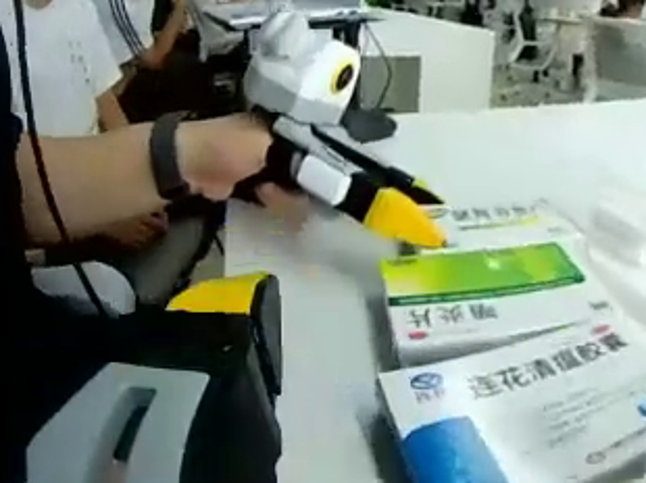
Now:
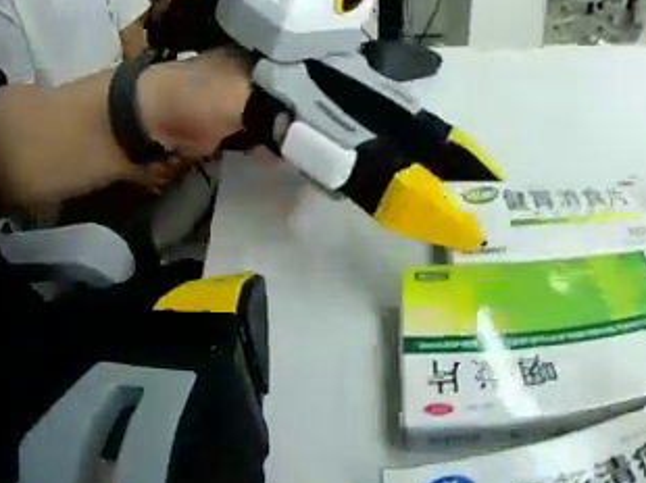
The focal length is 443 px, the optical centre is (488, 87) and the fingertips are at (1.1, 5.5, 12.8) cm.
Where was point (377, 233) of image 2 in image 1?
[360, 240]
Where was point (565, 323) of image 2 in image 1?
[501, 284]
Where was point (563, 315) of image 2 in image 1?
[499, 280]
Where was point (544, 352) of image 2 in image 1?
[488, 301]
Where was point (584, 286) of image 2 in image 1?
[512, 263]
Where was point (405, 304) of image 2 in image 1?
[386, 279]
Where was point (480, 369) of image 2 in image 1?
[444, 312]
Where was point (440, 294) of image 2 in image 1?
[411, 271]
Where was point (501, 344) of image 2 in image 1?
[457, 297]
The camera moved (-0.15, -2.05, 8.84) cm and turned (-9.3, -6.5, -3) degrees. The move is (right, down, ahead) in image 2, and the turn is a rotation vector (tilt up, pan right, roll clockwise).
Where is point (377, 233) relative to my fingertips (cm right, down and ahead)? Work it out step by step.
Match in image 1: (360, 240)
Lens distortion: too large to triangulate
Depth by eye ≈ 23.7 cm
Right of the camera ≈ -6.3 cm
Down from the camera ≈ 8.3 cm
Offset = (right, down, depth) − fingertips = (-6.3, 8.3, 23.7) − (1.1, 5.5, 12.8) = (-7.4, 2.8, 10.9) cm
Would closing now pinch that exact spot? no
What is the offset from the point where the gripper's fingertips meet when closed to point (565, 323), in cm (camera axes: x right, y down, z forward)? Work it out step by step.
Match in image 1: (501, 284)
Lens distortion: too large to triangulate
Depth by eye ≈ 15.6 cm
Right of the camera ≈ 3.1 cm
Down from the camera ≈ 9.4 cm
Offset = (right, down, depth) − fingertips = (3.1, 9.4, 15.6) − (1.1, 5.5, 12.8) = (2.0, 3.9, 2.8) cm
Would closing now pinch that exact spot? no
